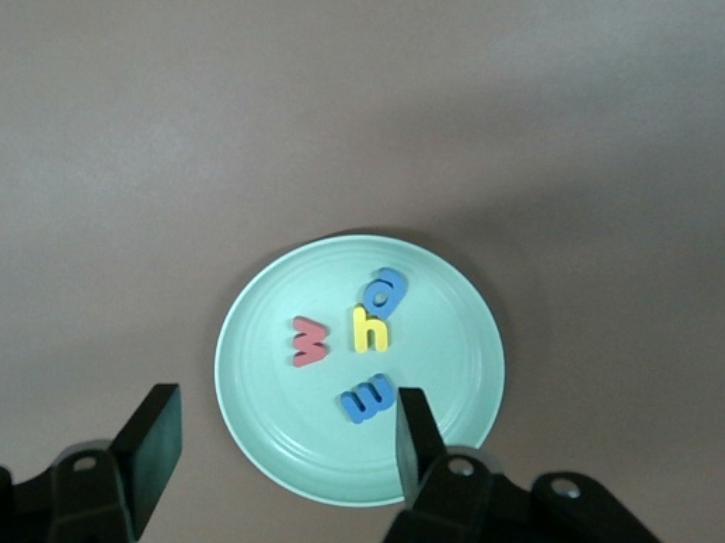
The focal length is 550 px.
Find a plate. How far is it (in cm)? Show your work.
Pixel: (292, 416)
Edge pixels: (240, 448), (471, 287)
Span in pixels = √((471 − 240)² + (448 − 287)²) = 282 px
Actual span ≈ 19.8 cm
Distance = focal length × actual span / span in pixels = 550 × 19.8 / 282 = 38.6 cm
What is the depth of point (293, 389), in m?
0.40
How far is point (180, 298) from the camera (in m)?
0.40
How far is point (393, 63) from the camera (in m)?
0.37
